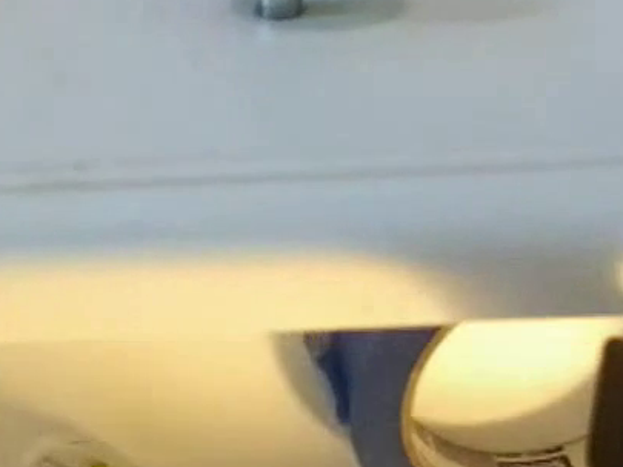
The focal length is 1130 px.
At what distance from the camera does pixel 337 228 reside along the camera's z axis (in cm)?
15.4

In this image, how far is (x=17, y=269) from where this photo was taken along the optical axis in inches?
5.75

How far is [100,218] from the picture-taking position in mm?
152

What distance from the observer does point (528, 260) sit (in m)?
0.159

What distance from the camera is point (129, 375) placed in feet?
0.992

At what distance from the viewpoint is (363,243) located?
0.154m

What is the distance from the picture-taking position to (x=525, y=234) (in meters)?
0.158
